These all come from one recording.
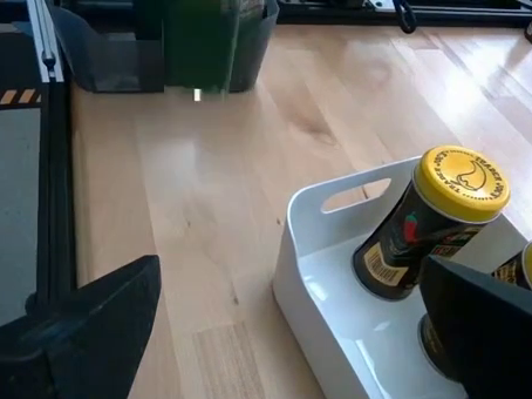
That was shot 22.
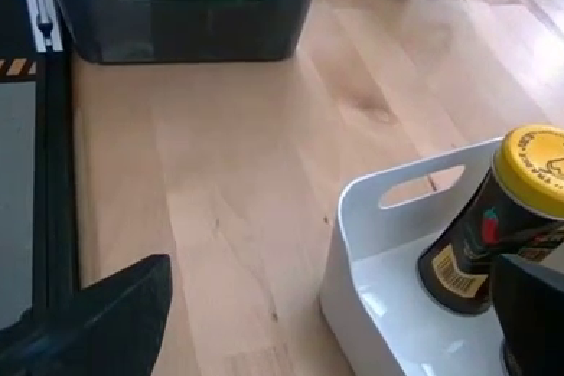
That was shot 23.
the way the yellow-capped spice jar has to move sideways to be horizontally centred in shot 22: left.
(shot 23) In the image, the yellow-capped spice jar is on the right.
